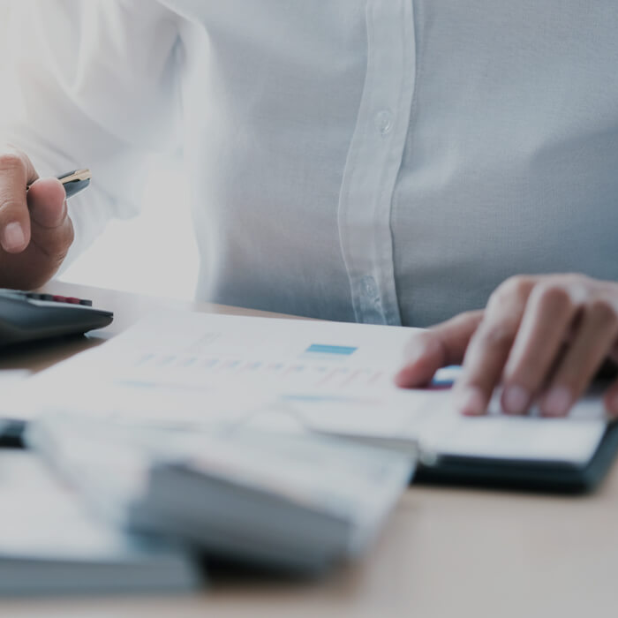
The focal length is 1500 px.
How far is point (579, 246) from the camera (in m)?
0.924
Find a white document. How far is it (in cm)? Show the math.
Pixel: (294, 388)
Edge pixels: (36, 375), (601, 425)
Apparent span = √((601 - 36)² + (425 - 375)²) = 567 px
True span ≈ 24.5 cm
Depth = focal length · true span / apparent span = 1500 · 24.5 / 567 = 64.8 cm
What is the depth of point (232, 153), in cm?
99.2
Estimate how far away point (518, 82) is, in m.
0.900
